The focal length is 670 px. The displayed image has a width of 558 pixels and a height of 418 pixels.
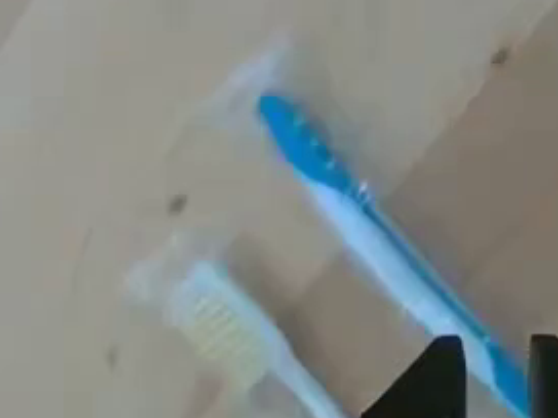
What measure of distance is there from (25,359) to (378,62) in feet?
0.414

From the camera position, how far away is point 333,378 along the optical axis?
17.0 cm

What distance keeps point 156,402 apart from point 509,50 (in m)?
0.129

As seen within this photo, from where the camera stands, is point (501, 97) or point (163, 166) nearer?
point (501, 97)

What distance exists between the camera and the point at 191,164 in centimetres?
17.0

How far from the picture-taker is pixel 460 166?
14.8 centimetres

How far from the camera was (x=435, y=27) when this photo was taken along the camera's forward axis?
5.66 inches

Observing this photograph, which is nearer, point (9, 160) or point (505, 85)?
point (505, 85)

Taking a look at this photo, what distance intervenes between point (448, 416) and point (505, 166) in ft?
0.282

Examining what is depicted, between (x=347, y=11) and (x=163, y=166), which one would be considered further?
(x=163, y=166)

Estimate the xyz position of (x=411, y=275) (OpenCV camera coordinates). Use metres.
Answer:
(0.031, 0.016, 0.154)

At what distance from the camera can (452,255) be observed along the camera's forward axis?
0.153 metres

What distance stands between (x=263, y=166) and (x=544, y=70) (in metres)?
0.069

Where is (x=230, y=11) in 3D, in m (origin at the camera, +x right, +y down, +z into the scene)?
(-0.010, -0.045, 0.158)

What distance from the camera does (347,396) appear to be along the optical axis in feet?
0.555

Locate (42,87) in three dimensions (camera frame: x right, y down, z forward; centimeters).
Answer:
(-5.5, -2.9, 17.8)

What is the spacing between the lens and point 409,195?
153mm

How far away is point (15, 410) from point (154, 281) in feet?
0.200

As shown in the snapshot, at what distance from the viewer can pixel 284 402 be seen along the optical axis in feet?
0.577

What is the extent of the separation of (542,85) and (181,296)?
103 mm

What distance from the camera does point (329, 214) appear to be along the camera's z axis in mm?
160
